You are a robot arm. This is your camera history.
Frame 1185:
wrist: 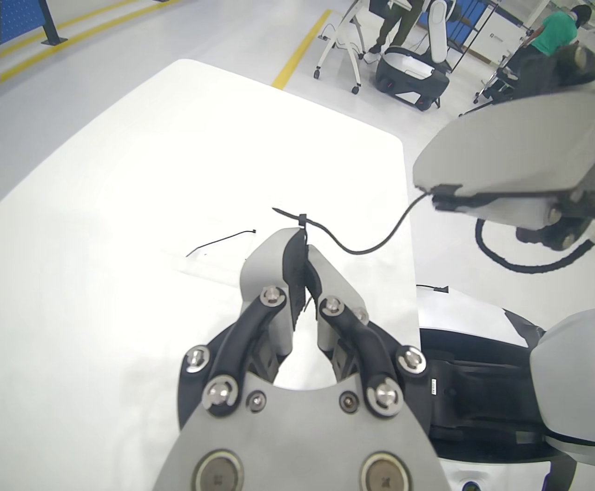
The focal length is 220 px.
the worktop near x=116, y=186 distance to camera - 30.1 cm.
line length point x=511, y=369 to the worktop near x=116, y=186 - 103.4 cm.
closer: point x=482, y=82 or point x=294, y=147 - Point x=294, y=147.
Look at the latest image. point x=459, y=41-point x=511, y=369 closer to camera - Point x=511, y=369.
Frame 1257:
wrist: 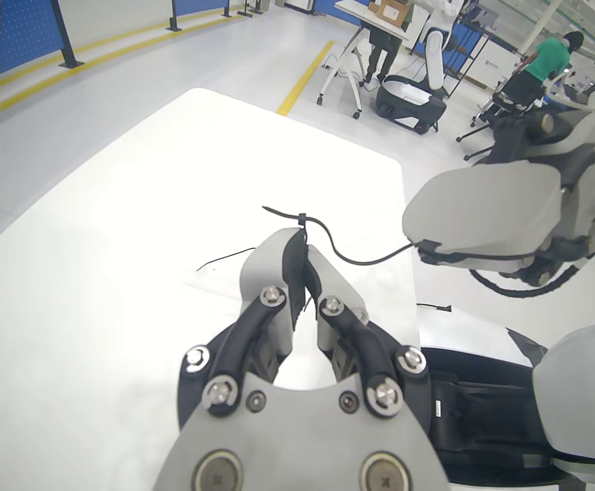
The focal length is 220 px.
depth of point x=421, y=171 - 187.7 cm.
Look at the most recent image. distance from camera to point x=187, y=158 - 41.0 cm.
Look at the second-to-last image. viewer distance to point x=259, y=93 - 51.0 cm.
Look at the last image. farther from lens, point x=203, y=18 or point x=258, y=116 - Point x=203, y=18.
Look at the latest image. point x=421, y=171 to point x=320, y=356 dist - 203.4 cm.
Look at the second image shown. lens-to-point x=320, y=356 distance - 28.0 cm.
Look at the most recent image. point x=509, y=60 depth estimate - 363.2 cm.
